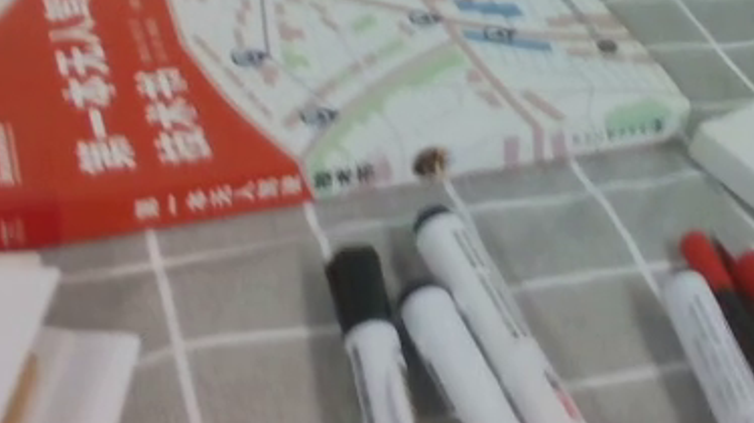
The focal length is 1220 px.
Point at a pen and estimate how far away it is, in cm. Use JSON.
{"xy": [355, 276], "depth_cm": 34.6}
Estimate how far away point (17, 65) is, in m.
0.405
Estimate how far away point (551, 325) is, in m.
0.359
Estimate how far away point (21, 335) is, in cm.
30.3
